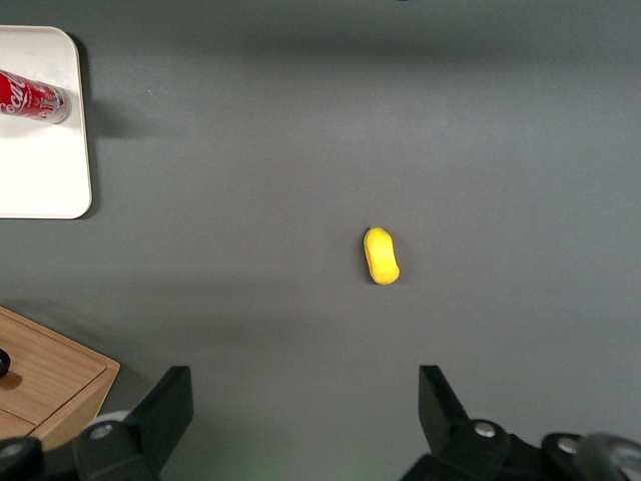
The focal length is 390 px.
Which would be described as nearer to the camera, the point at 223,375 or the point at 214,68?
the point at 214,68

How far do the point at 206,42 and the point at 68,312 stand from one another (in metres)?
0.471

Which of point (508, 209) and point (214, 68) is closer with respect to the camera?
point (214, 68)

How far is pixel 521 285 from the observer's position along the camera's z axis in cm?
62.3

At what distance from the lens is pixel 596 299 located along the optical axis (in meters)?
0.631

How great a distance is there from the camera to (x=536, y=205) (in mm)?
602

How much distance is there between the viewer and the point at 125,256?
0.600 metres

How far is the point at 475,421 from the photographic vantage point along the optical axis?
0.099m

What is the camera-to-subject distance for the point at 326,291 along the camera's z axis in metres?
0.617

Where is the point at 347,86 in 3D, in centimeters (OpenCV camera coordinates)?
(3.2, -22.6, 56.4)

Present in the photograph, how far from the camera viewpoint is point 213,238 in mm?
598

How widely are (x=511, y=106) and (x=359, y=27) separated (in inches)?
10.03

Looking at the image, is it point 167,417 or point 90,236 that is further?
point 90,236

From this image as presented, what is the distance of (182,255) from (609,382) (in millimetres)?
747

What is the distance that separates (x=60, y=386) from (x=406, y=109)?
0.623 meters

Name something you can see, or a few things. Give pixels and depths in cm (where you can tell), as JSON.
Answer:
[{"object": "tray", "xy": [40, 120]}, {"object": "lemon", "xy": [381, 255], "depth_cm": 56.4}, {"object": "cabinet", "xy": [45, 386], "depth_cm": 50.9}]

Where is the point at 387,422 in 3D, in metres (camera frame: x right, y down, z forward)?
(0.106, 0.311, 0.659)

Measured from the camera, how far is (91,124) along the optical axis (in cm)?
56.5
